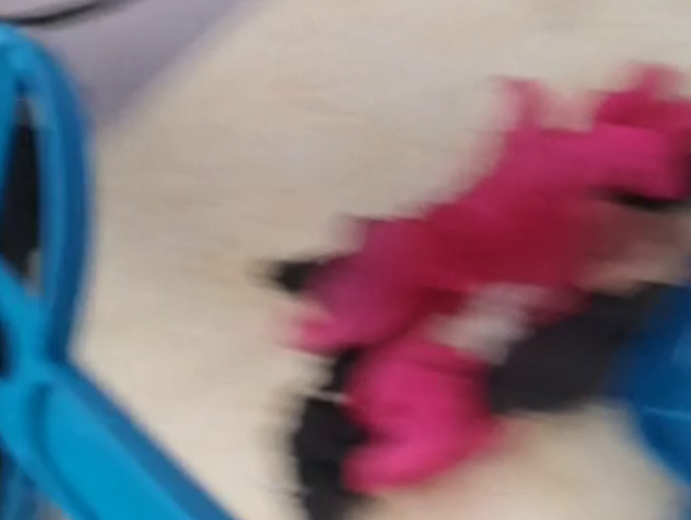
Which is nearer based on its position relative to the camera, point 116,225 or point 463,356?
point 463,356

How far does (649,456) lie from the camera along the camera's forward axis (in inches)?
13.59

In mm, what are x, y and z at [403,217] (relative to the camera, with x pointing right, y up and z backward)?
(23, 17, -441)

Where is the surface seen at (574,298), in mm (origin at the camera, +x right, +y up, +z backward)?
(85, -15, -402)

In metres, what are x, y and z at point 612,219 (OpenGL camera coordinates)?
(0.109, 0.016, -0.438)

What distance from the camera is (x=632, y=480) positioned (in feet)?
1.191

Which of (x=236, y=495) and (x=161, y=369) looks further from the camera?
(x=161, y=369)

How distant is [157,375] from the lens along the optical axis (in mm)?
540

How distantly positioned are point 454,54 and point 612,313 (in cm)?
22.1

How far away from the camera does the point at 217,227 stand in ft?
1.938

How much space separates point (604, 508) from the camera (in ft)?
1.190

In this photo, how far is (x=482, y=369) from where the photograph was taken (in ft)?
1.296

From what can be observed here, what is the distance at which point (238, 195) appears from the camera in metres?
0.598

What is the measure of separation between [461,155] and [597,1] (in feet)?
0.353

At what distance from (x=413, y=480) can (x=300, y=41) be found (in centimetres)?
35.6

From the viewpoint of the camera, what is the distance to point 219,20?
0.785 metres

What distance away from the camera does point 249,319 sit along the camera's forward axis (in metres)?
0.527

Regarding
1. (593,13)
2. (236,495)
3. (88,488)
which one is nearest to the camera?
(88,488)

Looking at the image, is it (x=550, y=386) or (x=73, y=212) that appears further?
(x=550, y=386)

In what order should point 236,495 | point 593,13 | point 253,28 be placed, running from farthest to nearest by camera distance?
1. point 253,28
2. point 593,13
3. point 236,495

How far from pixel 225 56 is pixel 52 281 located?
0.559 metres

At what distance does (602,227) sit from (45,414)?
31.2cm

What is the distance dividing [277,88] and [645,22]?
0.766 feet
